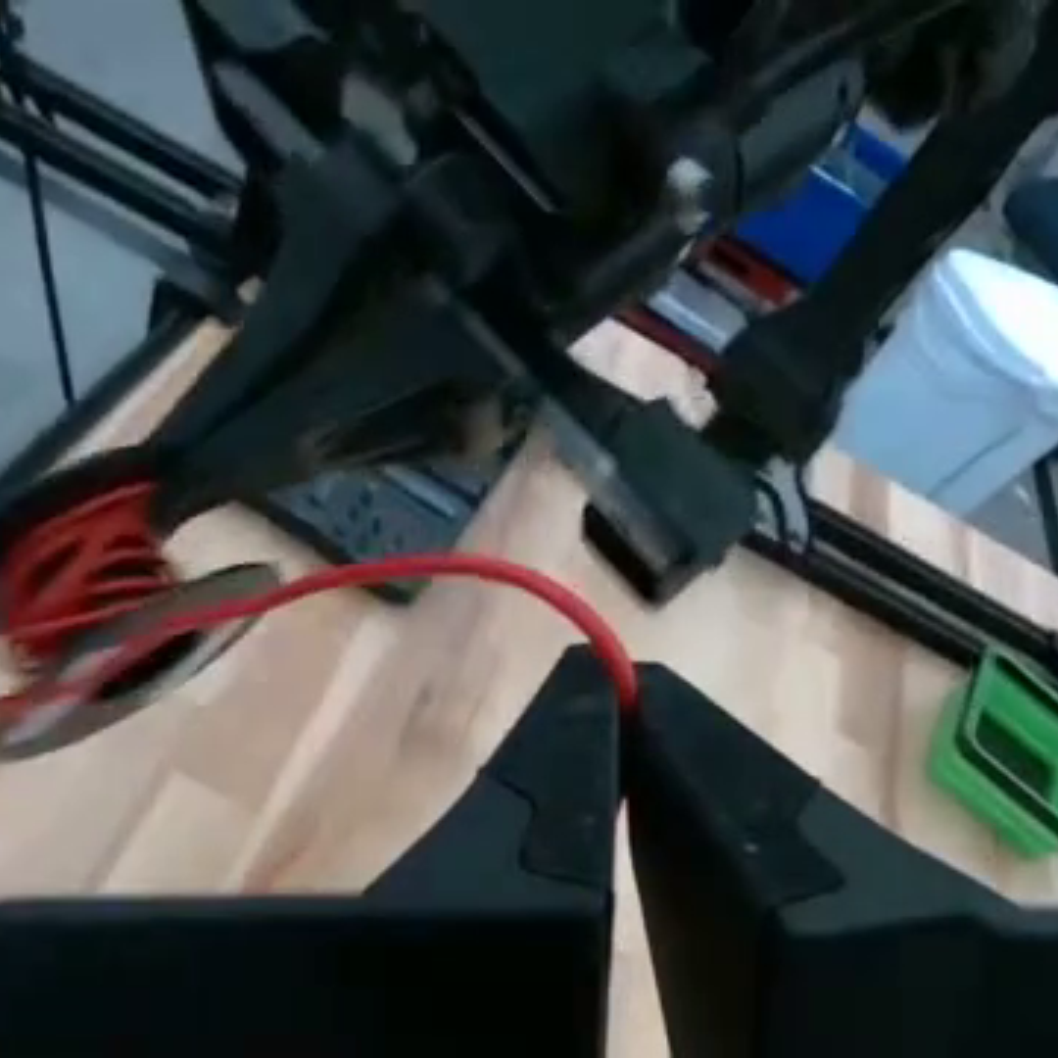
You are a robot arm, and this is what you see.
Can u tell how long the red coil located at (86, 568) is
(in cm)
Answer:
3.2 cm
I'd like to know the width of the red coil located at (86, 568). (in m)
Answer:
0.022 m
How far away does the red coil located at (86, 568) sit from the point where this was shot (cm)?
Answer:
18.3 cm
